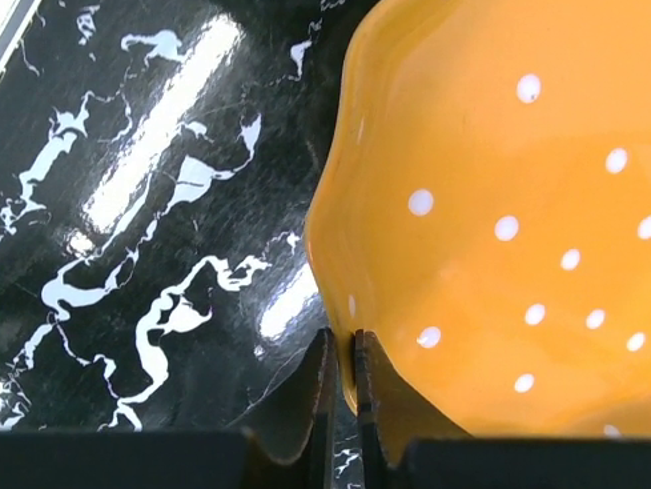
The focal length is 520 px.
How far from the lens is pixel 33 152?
20.2 cm

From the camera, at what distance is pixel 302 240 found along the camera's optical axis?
0.717 ft

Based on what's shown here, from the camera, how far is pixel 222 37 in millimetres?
190

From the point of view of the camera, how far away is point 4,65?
7.55 inches

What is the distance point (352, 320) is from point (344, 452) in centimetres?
3.9

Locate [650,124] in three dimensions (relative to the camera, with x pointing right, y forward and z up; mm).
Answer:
(96, 149, 35)

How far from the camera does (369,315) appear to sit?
0.481 ft

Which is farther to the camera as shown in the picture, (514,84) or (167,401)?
(167,401)

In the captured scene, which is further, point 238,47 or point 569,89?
point 238,47

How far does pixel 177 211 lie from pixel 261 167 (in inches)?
1.51

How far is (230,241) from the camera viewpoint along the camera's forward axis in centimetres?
21.8

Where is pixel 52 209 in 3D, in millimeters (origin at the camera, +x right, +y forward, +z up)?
(-107, 210, 13)

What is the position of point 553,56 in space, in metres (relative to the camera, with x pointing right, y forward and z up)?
(0.061, 0.139, 0.051)

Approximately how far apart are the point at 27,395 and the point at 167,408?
0.063 m

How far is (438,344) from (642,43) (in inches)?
4.08

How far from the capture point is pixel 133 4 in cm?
18.6

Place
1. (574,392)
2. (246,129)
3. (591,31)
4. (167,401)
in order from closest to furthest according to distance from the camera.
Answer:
1. (591,31)
2. (574,392)
3. (246,129)
4. (167,401)

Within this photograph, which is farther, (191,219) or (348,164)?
(191,219)

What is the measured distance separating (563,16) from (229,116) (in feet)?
0.387

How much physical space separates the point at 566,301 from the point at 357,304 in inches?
2.93

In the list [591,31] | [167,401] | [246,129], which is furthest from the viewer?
[167,401]

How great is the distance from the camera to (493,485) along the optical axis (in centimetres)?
3.0

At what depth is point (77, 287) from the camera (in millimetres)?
223
